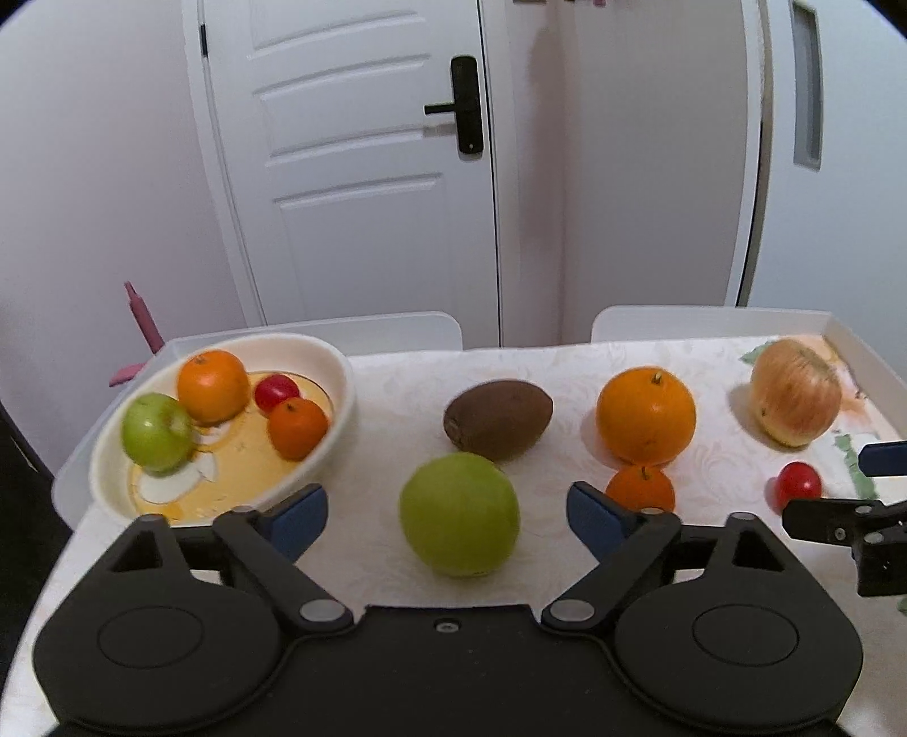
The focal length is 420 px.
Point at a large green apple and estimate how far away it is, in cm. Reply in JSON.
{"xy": [458, 505], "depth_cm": 16.5}
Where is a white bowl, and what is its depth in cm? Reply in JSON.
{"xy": [306, 356], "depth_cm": 31.4}
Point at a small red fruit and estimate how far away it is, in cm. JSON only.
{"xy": [275, 387], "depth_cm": 27.7}
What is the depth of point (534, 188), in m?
1.040
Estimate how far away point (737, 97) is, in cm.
25.9
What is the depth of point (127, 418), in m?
0.219
